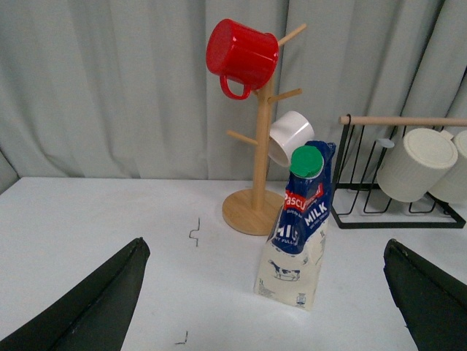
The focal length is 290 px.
* **nearer jaws the green cap at <307, 159> vs the cup at <242, 54>:** green cap
